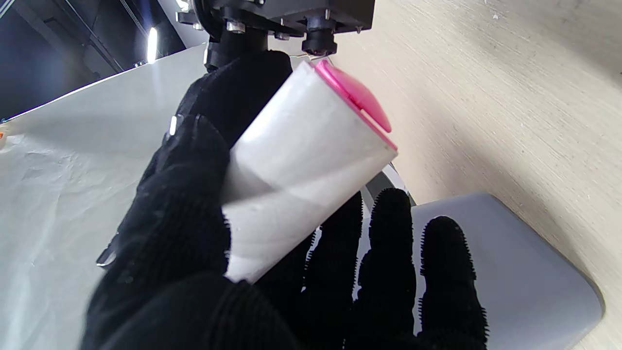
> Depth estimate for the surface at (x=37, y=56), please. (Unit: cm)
286.2 centimetres
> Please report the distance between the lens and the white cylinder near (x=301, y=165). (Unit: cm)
9.9 centimetres
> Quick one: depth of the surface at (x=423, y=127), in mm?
383 millimetres
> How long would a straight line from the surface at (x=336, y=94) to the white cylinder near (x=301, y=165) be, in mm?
28 millimetres
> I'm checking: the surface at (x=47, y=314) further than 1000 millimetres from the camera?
no
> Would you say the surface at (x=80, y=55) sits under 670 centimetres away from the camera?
yes
